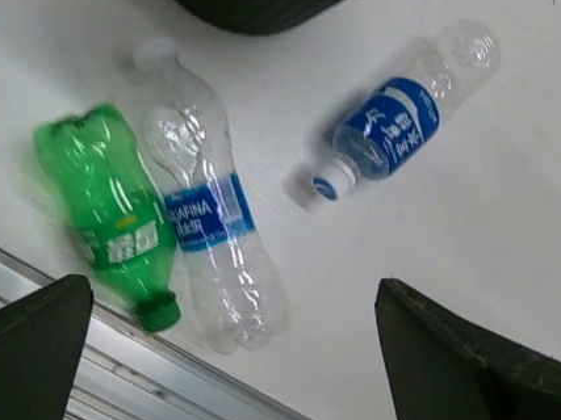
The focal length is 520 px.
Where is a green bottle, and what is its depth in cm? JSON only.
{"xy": [88, 152], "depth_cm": 31.7}
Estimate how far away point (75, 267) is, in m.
0.373
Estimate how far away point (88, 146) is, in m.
0.317
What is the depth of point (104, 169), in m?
0.322
